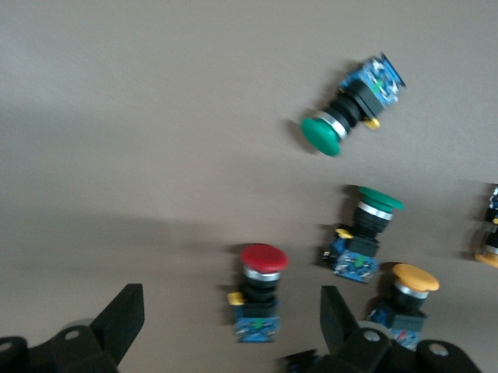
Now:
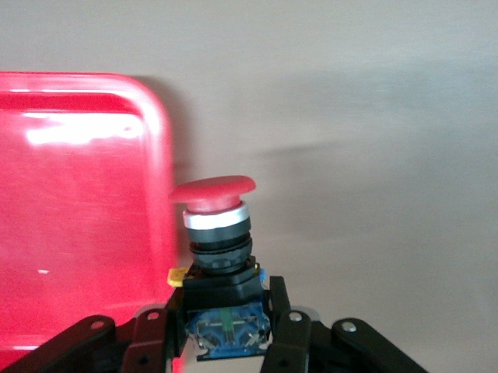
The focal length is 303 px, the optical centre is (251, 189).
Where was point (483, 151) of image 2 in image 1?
[181, 49]
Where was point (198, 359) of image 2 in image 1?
moved
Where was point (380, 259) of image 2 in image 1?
[52, 147]
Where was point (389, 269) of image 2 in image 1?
[64, 162]
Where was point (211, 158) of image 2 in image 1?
out of view
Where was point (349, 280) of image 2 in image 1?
[11, 164]
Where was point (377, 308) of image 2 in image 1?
[46, 210]
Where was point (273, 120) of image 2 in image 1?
out of view
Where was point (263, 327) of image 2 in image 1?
moved
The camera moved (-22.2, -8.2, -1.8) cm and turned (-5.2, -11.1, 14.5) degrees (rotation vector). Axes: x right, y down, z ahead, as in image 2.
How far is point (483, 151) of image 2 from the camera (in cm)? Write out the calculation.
Same point in image 1: (181, 49)
Lens distortion: small
With the camera's turn undone = (181, 49) rotated by (5.2, 11.1, -14.5) degrees = (202, 36)
Parallax in x = 202 - 483 = -281 px
Pixels from centre = 202 - 251 = -49 px
Depth = (focal length * move right - pixels from centre * move ahead) / parallax = (303 * (-22.2) - (-49) * (-1.8)) / (-281) = (-6726.6 - 88.2) / (-281) = -6814.8 / (-281) = 24.3 cm
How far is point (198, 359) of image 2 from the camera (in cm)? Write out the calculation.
Same point in image 1: it moved, so can't triangulate
Estimated depth ≈ 12.8 cm
